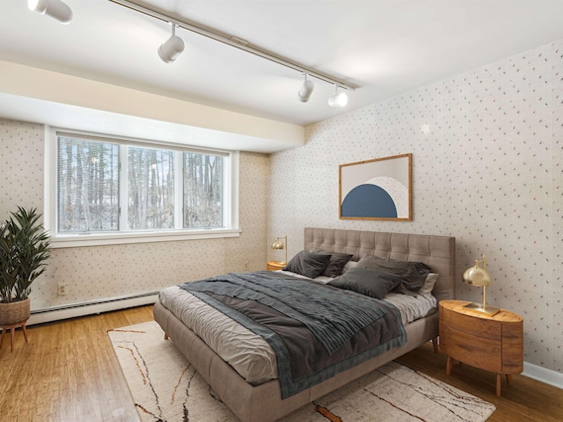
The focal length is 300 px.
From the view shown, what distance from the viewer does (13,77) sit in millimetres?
2545

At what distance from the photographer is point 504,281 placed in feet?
8.80

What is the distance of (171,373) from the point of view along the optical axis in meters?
2.45

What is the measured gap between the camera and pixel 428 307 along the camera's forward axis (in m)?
2.80

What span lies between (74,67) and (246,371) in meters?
2.99

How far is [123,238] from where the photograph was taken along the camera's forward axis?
158 inches

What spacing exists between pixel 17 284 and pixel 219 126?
9.11 ft

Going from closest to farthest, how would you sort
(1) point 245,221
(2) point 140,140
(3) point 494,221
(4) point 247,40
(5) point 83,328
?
(4) point 247,40
(3) point 494,221
(5) point 83,328
(2) point 140,140
(1) point 245,221

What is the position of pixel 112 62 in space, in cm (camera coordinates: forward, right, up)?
(262, -152, 133)

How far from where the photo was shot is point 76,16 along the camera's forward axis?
6.51 ft

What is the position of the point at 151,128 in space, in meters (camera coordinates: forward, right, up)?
(3.62, -1.60, 1.01)

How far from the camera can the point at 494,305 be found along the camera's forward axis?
8.98 feet

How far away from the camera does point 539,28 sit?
2248 mm

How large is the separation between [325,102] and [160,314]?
9.94 ft

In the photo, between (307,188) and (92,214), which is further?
(307,188)

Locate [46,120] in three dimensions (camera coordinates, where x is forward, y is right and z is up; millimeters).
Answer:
(3275, -2666, 1028)

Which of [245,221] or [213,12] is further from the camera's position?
[245,221]

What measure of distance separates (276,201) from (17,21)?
3859 mm

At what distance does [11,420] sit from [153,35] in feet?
9.25

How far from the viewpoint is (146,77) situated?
2.93 meters

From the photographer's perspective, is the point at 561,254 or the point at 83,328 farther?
the point at 83,328

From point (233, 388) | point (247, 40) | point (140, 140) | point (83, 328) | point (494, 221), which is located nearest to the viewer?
point (233, 388)

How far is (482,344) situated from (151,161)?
4412 mm
